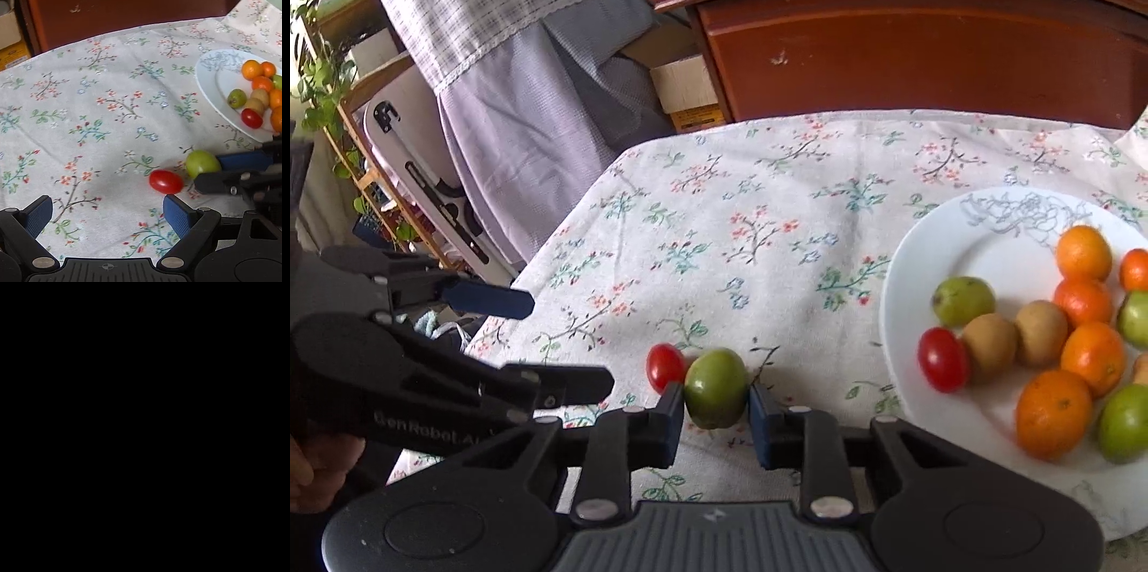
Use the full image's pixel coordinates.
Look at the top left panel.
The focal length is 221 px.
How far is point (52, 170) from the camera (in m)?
0.21
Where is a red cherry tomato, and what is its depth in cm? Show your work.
Location: (166, 181)
Edge pixels: (149, 174), (181, 189)
Apparent span = sqrt((181 - 149)^2 + (189 - 174)^2) = 35 px
Physical span: about 3.1 cm
Depth = focal length * physical span / apparent span = 221 * 3.1 / 35 = 19.6 cm
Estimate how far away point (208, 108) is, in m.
0.25
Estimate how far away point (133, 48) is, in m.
0.32
